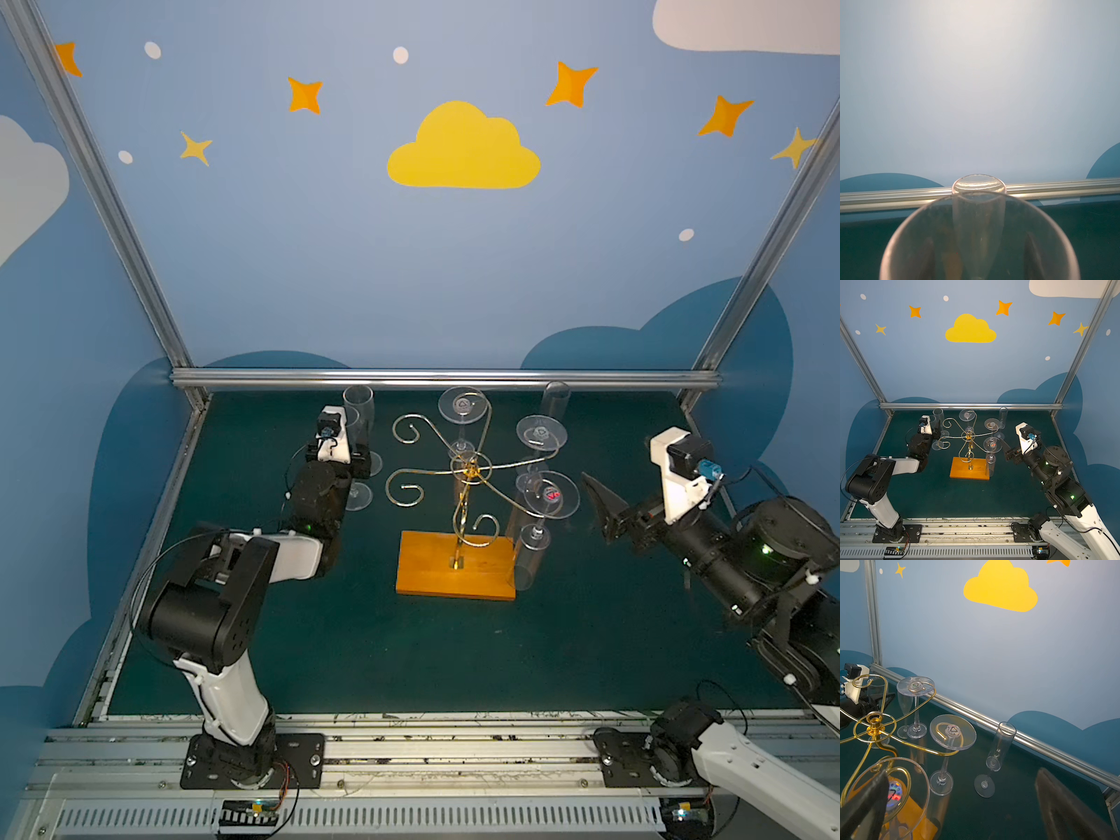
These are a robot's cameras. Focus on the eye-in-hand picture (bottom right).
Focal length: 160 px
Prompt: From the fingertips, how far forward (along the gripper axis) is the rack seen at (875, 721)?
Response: around 126 mm

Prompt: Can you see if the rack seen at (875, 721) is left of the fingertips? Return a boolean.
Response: true

